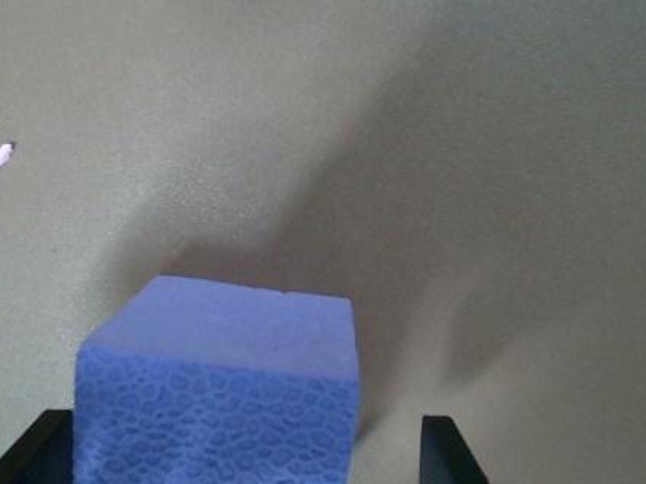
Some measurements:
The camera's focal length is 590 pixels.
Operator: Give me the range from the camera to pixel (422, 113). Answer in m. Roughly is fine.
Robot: 0.17 m.
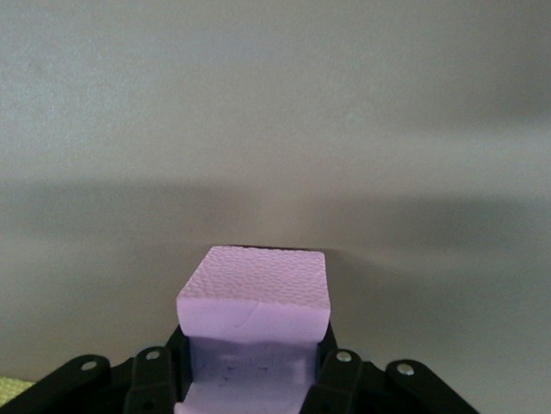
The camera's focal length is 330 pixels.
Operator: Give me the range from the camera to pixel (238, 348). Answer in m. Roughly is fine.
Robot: 0.13 m.
